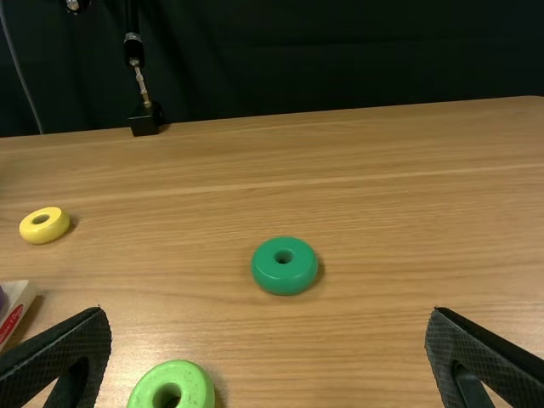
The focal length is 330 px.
Between the spot at (158, 341) and the spot at (534, 207), the greater distance from the camera belongs to the spot at (534, 207).
When the spot at (499, 365) and the spot at (358, 149) are compared by camera distance, the farther is the spot at (358, 149).
The spot at (356, 334) is at a depth of 0.243 m.
Between the spot at (314, 184) and the spot at (459, 19), the nearer to the camera turns out to be the spot at (314, 184).
The estimated distance from the spot at (158, 341) to the spot at (314, 184) is 0.249 m.
The segment joining the spot at (358, 149) and the spot at (499, 365) has a length of 0.430 m.
